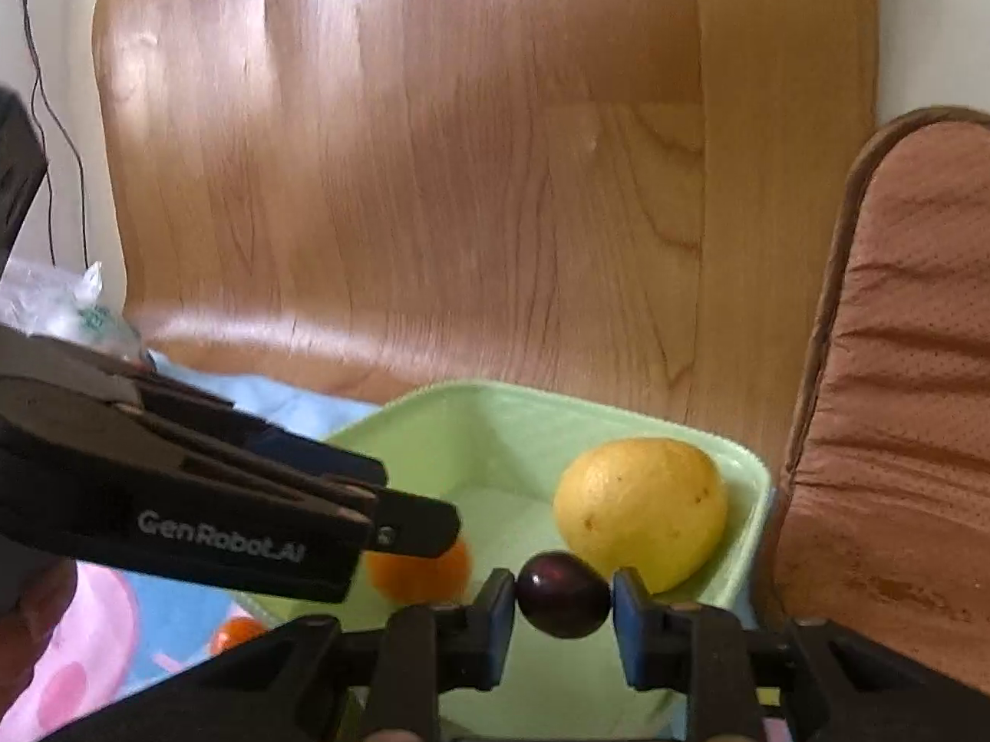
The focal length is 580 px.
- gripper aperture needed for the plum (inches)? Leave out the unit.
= 1.0
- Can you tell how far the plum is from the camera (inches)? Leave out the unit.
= 5.3
